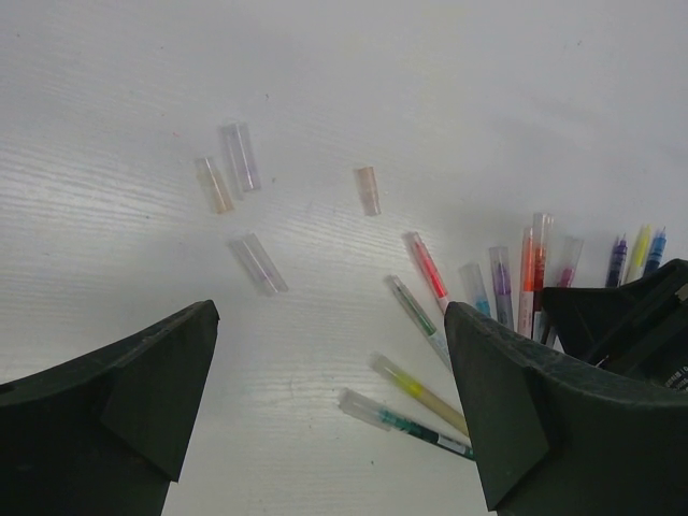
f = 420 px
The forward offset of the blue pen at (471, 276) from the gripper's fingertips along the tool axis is 12 centimetres.
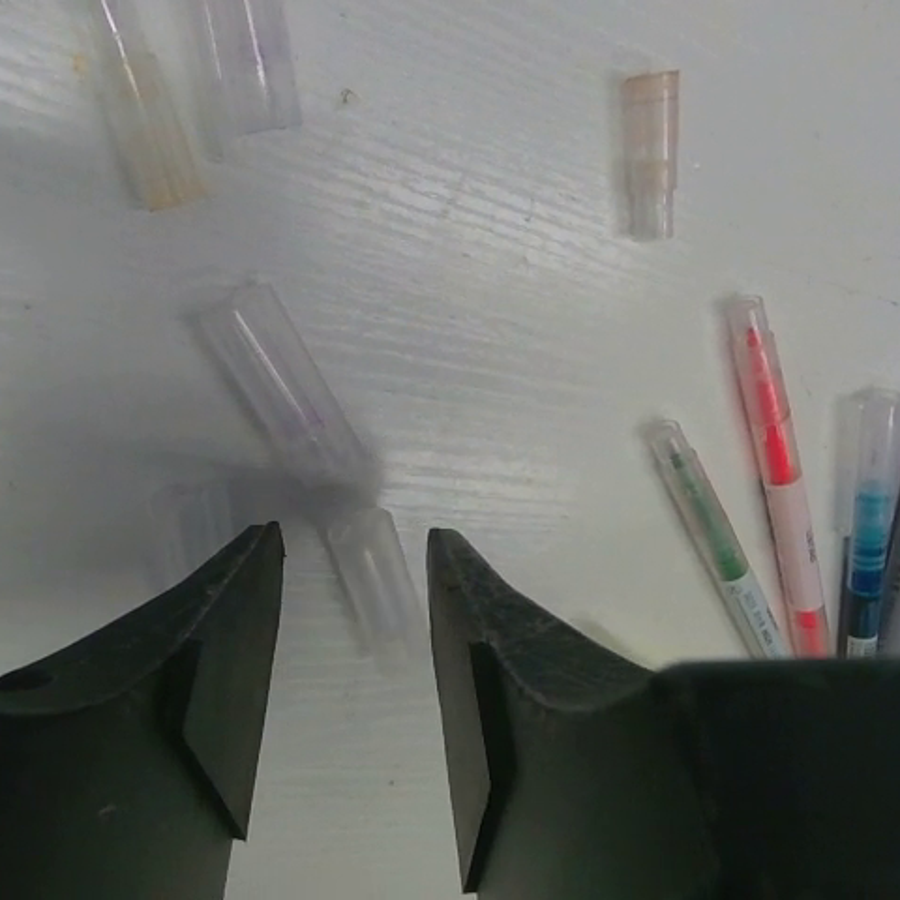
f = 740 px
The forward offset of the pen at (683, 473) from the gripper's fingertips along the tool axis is 3 centimetres.
